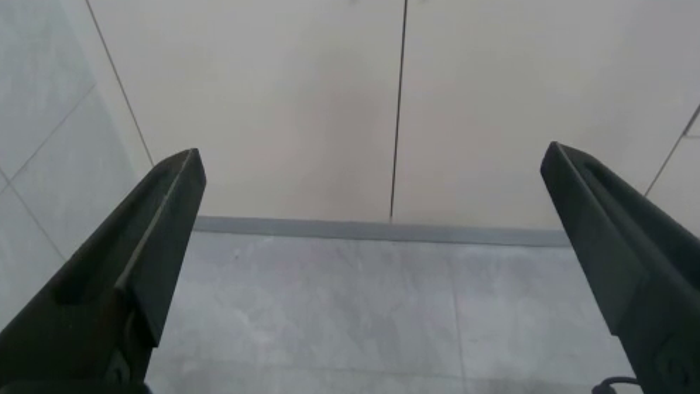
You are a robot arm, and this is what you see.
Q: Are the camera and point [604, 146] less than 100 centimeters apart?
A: Yes
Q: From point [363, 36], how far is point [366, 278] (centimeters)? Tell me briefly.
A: Approximately 50.2 centimeters.
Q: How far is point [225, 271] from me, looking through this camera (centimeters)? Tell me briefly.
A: Looks like 94.8 centimeters.
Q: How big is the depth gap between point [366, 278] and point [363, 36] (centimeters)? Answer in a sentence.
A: That's about 33.1 centimeters.
